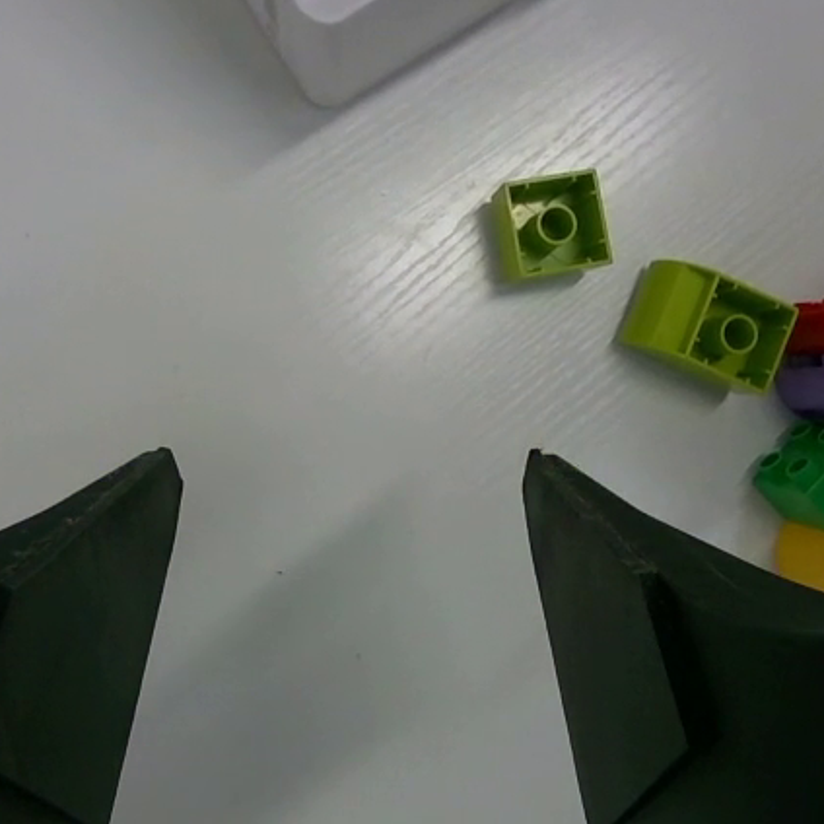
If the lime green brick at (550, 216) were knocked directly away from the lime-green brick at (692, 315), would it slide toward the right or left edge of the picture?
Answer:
left
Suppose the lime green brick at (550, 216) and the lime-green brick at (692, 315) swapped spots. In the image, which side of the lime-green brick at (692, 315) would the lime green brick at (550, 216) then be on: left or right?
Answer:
right
